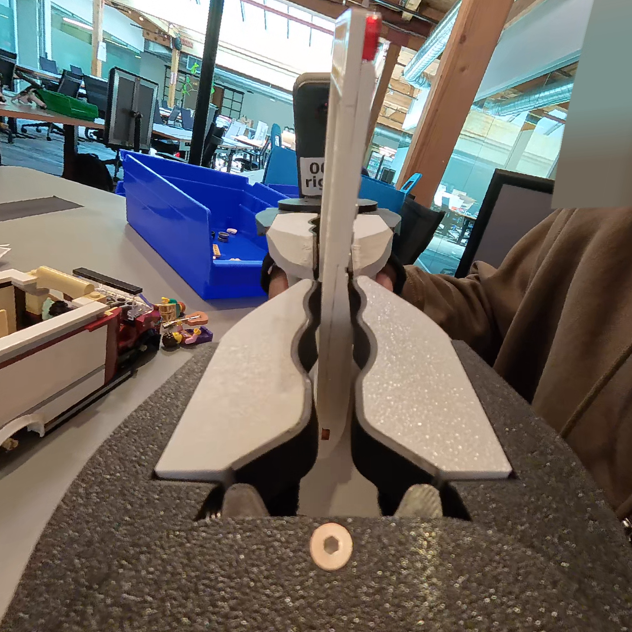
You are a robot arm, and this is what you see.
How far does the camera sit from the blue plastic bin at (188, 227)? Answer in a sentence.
In this image, the depth of the blue plastic bin at (188, 227) is roughly 15.3 inches.
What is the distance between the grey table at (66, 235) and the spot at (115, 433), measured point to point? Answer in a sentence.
A string stretched from the grey table at (66, 235) to the spot at (115, 433) would measure 18.7 inches.
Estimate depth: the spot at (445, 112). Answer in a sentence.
The estimated depth of the spot at (445, 112) from the camera is 60.8 inches.
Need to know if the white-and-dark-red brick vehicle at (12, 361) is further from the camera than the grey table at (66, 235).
No
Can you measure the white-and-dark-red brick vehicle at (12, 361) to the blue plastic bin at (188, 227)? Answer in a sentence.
The blue plastic bin at (188, 227) lies at a distance from the white-and-dark-red brick vehicle at (12, 361) of about 9.9 inches.
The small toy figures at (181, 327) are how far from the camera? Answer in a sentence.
As far as I can tell, the small toy figures at (181, 327) are 12.5 inches from the camera.
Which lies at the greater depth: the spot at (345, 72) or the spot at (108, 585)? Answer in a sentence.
Of the spot at (345, 72) and the spot at (108, 585), the one sitting further away is the spot at (345, 72).
